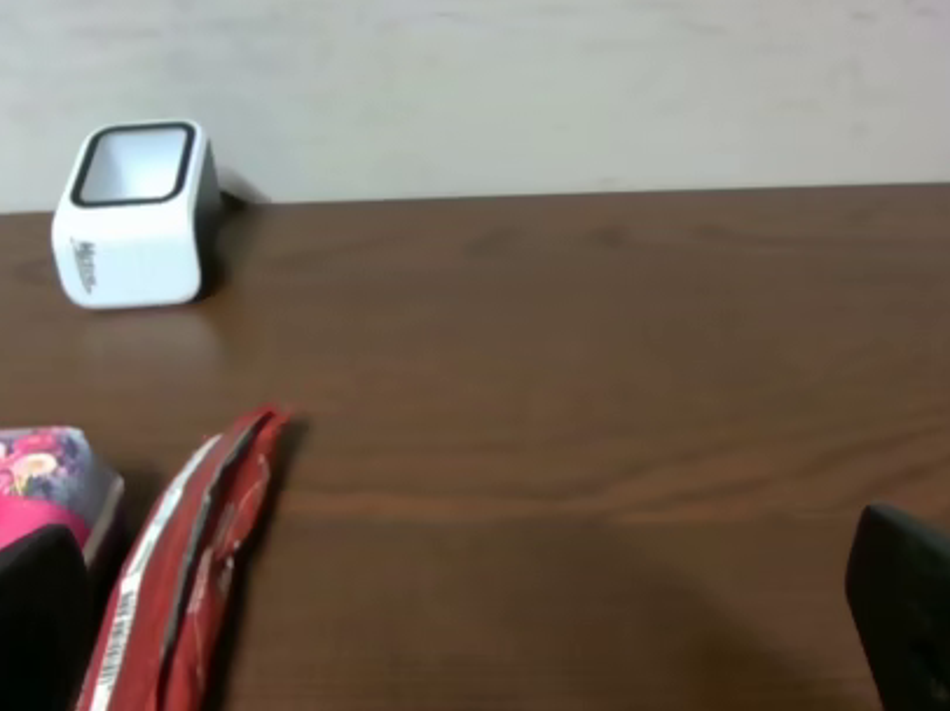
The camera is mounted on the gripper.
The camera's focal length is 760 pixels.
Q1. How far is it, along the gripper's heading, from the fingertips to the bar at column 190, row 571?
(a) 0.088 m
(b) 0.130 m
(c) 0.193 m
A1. (b)

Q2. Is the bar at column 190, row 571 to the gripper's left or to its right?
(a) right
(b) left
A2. (b)

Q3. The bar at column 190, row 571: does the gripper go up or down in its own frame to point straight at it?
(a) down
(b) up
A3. (a)

